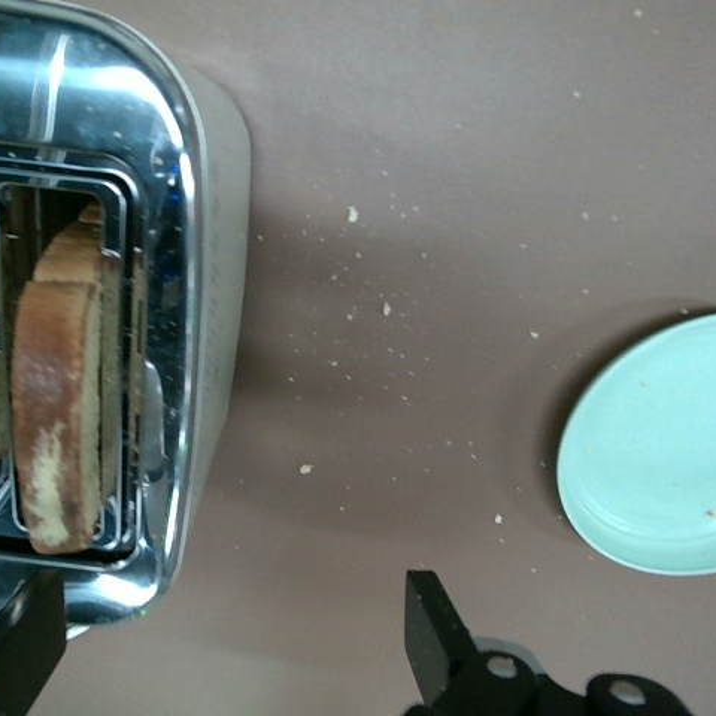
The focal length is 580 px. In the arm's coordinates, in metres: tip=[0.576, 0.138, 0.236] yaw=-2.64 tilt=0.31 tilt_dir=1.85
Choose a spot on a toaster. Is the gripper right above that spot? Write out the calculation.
Toaster: at (18, 115)
Going straight down, the gripper lands at: (281, 320)
Offset right in the image ≈ -0.070 m
Offset up in the image ≈ 0.125 m
Image right, in the arm's axes = (cos(yaw), sin(yaw)) = (cos(-2.64), sin(-2.64)) = (-0.877, -0.481)
Image up, in the arm's axes = (-sin(yaw), cos(yaw)) = (0.481, -0.877)
Move = offset right × image right + offset up × image up = -0.070 × (-0.877, -0.481) + 0.125 × (0.481, -0.877) = (0.122, -0.076) m
New position = tip + move = (0.576, 0.138) + (0.122, -0.076) = (0.698, 0.062) m
Length of the move = √(0.122² + (-0.076)²) = 0.144 m
Lined up (within 0.02 m)? 0.144 ≥ 0.02, so no
